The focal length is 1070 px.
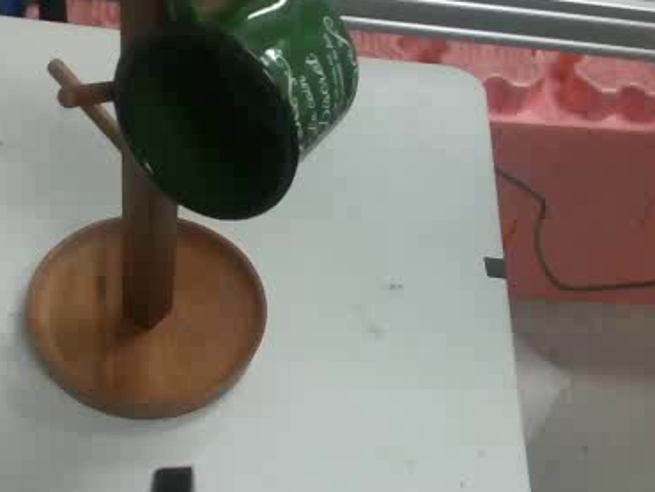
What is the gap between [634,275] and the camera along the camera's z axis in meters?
1.47

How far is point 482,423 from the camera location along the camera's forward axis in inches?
25.97

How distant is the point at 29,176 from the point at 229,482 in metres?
0.28

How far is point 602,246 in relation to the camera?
1.43m

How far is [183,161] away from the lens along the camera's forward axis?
1.658 feet

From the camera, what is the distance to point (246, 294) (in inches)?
26.52

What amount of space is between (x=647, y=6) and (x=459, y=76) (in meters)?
0.28

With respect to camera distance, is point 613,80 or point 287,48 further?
point 613,80

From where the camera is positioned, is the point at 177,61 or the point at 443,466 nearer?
the point at 177,61

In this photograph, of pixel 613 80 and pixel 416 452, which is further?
pixel 613 80

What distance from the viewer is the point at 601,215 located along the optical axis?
1378 mm

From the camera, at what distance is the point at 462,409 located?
664 mm

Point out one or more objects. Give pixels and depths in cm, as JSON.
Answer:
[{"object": "stand", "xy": [215, 333], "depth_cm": 65.5}]

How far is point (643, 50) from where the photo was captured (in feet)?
3.54

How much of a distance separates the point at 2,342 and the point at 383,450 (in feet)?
0.79

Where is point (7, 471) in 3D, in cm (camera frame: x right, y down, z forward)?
(-18.0, 12.7, 58.8)

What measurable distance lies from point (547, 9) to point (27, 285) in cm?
59.9

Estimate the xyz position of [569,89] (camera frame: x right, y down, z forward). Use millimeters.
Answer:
(276, -179, 1274)
